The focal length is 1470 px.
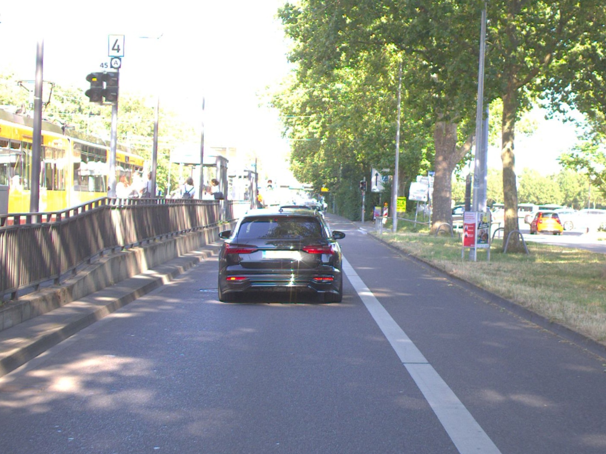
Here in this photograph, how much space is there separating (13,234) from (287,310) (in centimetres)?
553

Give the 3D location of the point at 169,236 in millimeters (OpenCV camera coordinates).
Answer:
(-2937, 215, 32400)

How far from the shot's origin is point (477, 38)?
4140 centimetres

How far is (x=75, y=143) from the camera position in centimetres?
4777

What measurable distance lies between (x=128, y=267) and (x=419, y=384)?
12770 mm

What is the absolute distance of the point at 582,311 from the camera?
61.9ft

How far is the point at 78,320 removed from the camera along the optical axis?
54.4ft

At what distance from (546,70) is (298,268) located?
2319 cm

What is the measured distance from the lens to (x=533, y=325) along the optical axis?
18.3 m

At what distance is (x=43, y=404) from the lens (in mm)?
10724

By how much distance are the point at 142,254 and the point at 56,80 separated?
8.15 metres

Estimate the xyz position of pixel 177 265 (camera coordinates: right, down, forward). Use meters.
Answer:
(-2.60, 0.79, 30.47)

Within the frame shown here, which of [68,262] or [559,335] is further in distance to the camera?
[68,262]

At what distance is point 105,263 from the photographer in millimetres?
22133

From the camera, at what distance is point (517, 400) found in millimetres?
11143

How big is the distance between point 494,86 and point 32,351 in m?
35.5

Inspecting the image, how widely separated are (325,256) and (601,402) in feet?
32.9

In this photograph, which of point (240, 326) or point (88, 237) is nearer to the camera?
point (240, 326)

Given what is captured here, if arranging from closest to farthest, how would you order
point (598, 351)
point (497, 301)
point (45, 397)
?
1. point (45, 397)
2. point (598, 351)
3. point (497, 301)

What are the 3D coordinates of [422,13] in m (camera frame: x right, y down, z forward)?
(3.28, -5.83, 40.45)

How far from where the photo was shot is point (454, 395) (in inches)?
450

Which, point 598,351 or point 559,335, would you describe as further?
point 559,335

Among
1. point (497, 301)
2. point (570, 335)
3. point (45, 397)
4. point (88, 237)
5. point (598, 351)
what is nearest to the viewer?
point (45, 397)
